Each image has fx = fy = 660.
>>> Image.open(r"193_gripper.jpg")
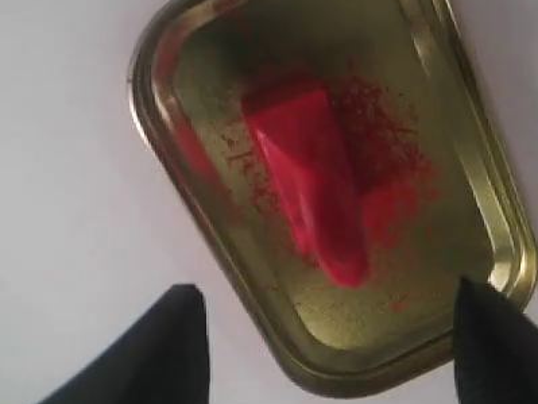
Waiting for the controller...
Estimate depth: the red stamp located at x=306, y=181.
The camera is 0.147 metres from the red stamp located at x=306, y=181.
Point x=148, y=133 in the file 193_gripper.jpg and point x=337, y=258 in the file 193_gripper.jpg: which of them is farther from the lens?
I'd go with point x=148, y=133 in the file 193_gripper.jpg.
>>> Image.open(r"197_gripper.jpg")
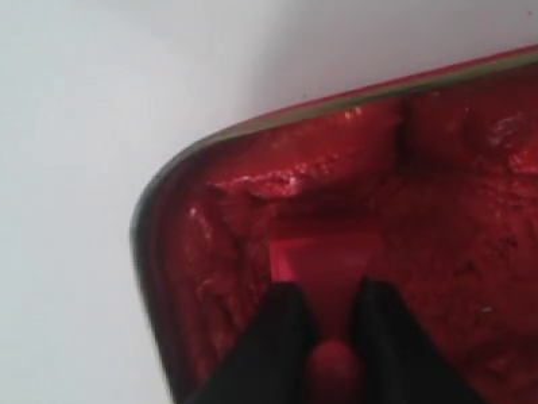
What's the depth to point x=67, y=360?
Looks like 0.187 metres.
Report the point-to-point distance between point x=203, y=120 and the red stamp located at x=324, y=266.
About 0.064 metres.
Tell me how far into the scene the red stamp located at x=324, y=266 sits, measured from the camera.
About 0.108 metres from the camera.
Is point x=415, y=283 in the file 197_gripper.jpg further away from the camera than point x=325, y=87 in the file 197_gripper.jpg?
no
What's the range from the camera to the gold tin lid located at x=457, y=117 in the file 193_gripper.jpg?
I'd estimate 0.181 metres.
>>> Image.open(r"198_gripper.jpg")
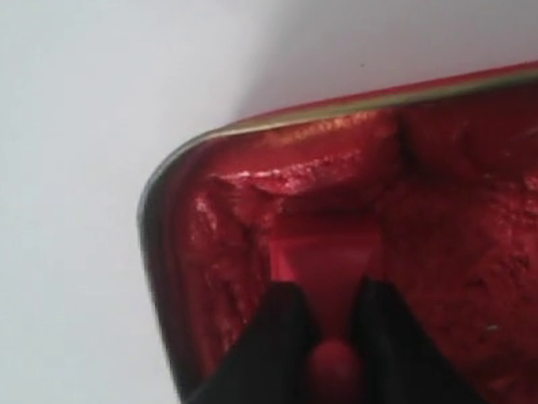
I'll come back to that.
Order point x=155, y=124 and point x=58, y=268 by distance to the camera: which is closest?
Point x=155, y=124 is closer to the camera.
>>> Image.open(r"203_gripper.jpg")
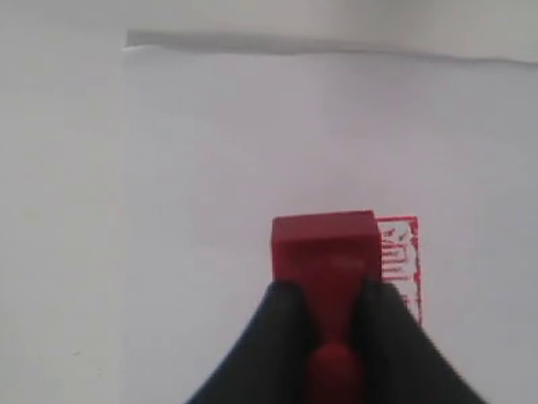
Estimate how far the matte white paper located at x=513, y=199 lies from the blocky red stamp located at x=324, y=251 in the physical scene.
~0.069 metres
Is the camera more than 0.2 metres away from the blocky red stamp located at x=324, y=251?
no
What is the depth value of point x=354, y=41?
Close to 0.156 metres.
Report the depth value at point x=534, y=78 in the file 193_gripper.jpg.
I'd estimate 0.181 metres.
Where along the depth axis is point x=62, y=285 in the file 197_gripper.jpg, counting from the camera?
I'd say 0.183 metres.
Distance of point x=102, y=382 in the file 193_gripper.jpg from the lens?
Roughly 0.086 metres from the viewpoint.
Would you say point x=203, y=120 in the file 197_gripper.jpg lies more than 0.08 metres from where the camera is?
yes
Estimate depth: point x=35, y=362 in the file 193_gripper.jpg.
Approximately 0.197 metres.
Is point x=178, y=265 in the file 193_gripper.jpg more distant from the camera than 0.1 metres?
yes
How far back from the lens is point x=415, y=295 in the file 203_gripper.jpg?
Looks like 0.170 metres.
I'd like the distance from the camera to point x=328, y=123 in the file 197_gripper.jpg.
Roughly 0.118 metres.
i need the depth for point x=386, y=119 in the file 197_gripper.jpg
Looks like 0.117 metres.
